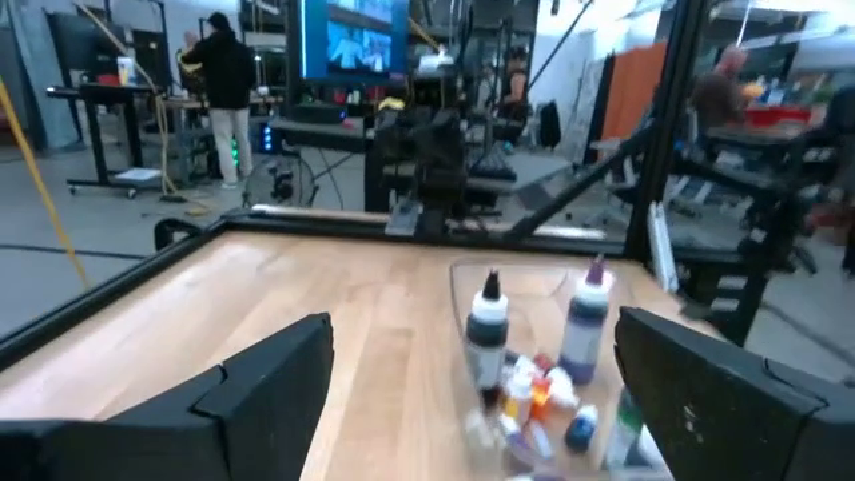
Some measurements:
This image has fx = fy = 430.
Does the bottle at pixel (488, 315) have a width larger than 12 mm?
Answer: Yep.
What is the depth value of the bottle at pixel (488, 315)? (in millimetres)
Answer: 342 mm.
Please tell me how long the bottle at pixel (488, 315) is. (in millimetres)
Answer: 104 mm.
